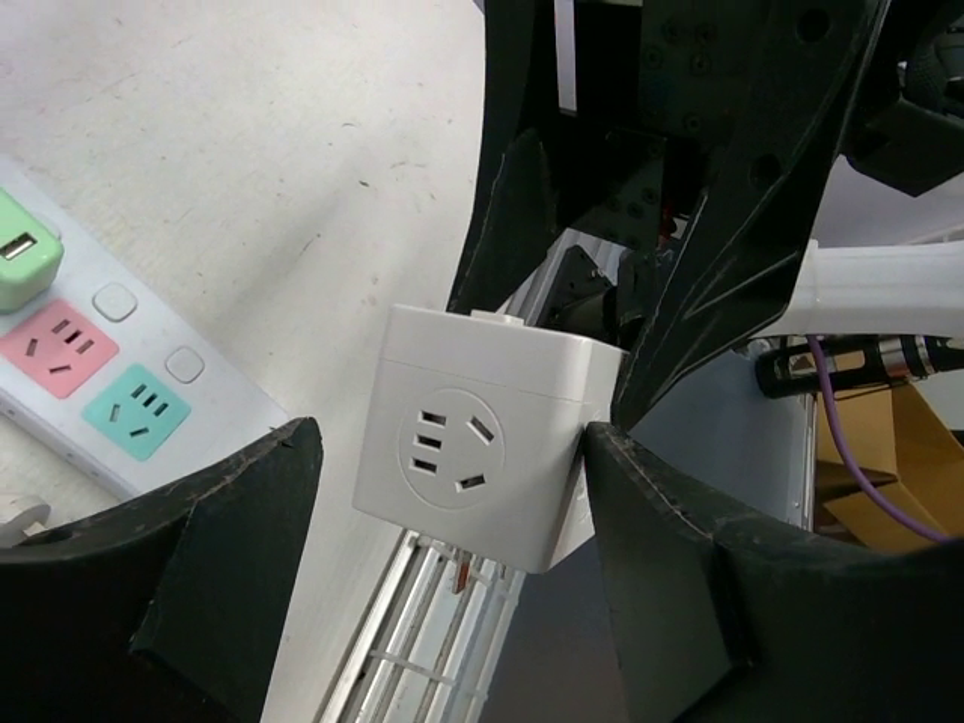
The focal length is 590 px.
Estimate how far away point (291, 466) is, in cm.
12.9
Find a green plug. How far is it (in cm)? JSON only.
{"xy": [32, 252], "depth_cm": 21.6}
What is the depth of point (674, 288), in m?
0.163
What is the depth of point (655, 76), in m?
0.179
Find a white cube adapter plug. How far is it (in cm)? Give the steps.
Pixel: (487, 399)
Endpoints: (466, 550), (508, 317)
Size in pixels = sqrt((508 - 466)^2 + (550 - 317)^2) = 237 px
Actual size ≈ 5.9 cm
Depth = focal length * actual size / size in pixels = 590 * 5.9 / 237 = 14.7 cm
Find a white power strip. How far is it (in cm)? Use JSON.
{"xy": [109, 377], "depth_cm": 26.4}
